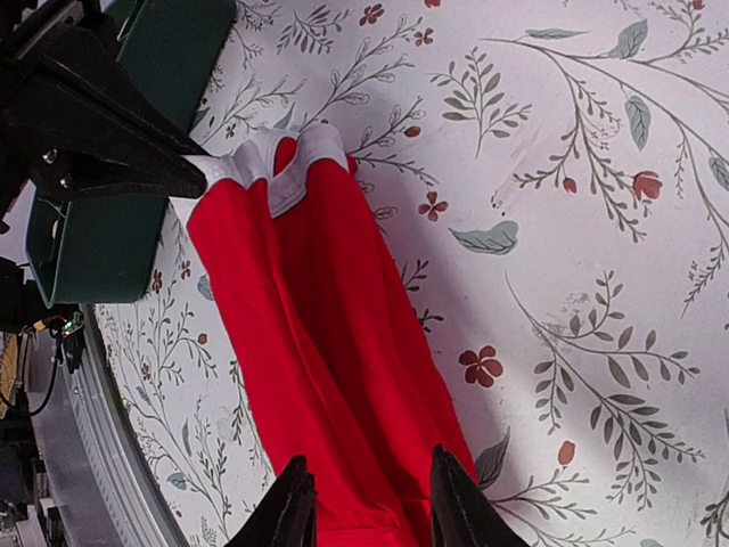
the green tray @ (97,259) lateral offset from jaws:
Left 0.20 m
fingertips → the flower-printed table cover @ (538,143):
0.13 m
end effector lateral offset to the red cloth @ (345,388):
Left 0.01 m
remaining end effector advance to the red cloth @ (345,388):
0.05 m
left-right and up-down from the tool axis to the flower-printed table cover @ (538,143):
Right 0.07 m, up 0.07 m
